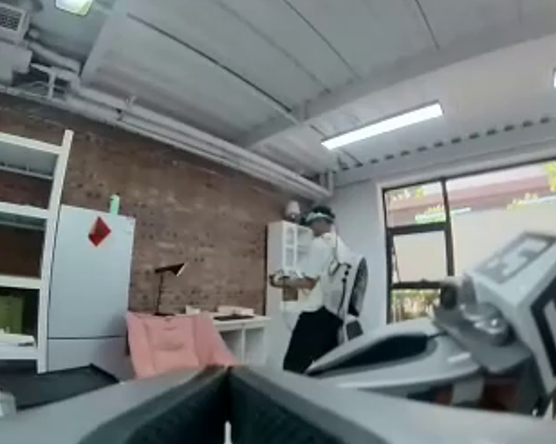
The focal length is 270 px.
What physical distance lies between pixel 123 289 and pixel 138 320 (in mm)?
251

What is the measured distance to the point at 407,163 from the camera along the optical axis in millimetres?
4098

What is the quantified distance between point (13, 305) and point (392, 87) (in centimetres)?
345.0

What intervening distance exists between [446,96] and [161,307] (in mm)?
3771

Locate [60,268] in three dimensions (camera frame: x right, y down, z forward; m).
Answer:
(-1.343, 0.288, 1.342)

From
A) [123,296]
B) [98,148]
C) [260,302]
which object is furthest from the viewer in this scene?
[260,302]

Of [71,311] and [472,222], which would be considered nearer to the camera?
[71,311]

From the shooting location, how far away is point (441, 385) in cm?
13.7

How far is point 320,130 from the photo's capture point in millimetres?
3422

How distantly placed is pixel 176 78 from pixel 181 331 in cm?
226.3

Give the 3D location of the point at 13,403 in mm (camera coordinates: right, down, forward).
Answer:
(-475, 348, 296)

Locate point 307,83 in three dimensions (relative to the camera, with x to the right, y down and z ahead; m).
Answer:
(0.327, -1.354, 2.574)

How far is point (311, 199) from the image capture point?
4891 mm

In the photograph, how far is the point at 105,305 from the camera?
5.059 feet

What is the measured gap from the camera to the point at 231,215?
3.449m

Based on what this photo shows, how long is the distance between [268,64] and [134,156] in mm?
1589

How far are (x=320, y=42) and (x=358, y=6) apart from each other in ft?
1.423

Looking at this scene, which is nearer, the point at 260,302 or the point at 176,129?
the point at 176,129

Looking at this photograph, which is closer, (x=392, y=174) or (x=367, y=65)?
(x=367, y=65)

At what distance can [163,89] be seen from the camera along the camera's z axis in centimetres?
242.1

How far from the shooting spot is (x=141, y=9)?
1526mm

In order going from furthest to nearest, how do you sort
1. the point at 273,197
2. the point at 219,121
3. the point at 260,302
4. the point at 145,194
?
the point at 273,197 > the point at 260,302 > the point at 219,121 > the point at 145,194

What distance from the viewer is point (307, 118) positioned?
9.333 ft
